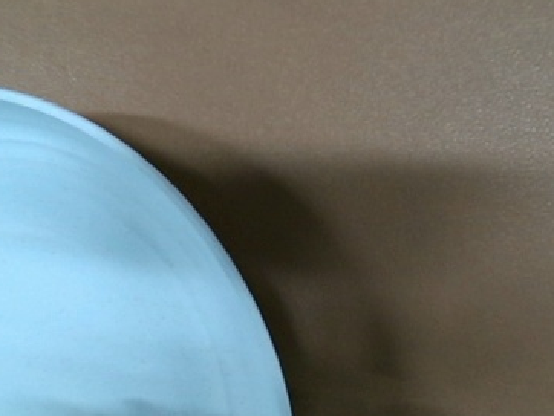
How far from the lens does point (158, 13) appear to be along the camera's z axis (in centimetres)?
17.2

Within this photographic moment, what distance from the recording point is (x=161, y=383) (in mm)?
176

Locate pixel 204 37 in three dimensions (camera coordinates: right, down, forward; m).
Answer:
(-0.020, -0.048, 0.168)

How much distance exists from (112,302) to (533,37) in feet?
0.45

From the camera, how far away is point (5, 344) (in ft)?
0.62

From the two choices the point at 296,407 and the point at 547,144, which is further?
the point at 296,407

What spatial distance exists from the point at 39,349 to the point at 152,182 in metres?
0.07

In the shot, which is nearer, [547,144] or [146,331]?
[547,144]

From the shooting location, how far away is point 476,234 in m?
0.15

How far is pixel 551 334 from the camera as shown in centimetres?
14.9

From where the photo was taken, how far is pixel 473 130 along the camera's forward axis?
5.94 inches

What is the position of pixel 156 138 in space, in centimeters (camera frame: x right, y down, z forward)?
(-3.5, -2.0, 17.5)

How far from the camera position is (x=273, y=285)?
16.8cm

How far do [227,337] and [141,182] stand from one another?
0.162ft

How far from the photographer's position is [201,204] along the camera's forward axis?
0.567 feet

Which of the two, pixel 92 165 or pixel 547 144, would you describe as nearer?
pixel 547 144

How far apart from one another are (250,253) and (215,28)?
0.209ft

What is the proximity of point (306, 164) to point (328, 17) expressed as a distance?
0.128 ft

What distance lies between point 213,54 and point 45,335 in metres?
0.10

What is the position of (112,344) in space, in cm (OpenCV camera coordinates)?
(-5.0, 4.2, 17.9)

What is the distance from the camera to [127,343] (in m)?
0.18
